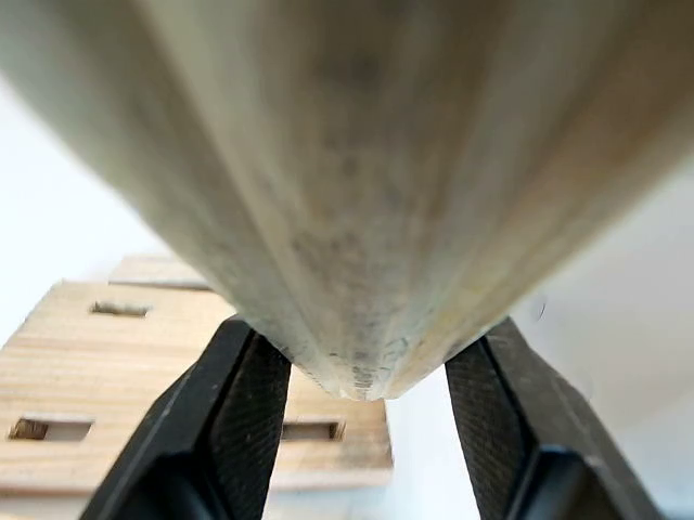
Question: Straight-line distance, the surface at (475, 350) to the leg at pixel (380, 163)?
A. 7.6 cm
B. 4.4 cm
Answer: B

Question: the depth at the leg at pixel (380, 163)?
A. 4.0 cm
B. 16.2 cm
C. 8.1 cm
Answer: A

Question: Check the photo: how much farther is the surface at (259, 386) than the surface at (291, 223)?
Answer: 2.2 cm.

Question: Pick the nearer of the surface at (138, 135) and the surface at (475, 350).
A. the surface at (138, 135)
B. the surface at (475, 350)
Answer: A

Question: Tell me how far into the scene the surface at (257, 445) sits, measured from the camera.
A. 3.7 cm
B. 6.8 cm
Answer: B

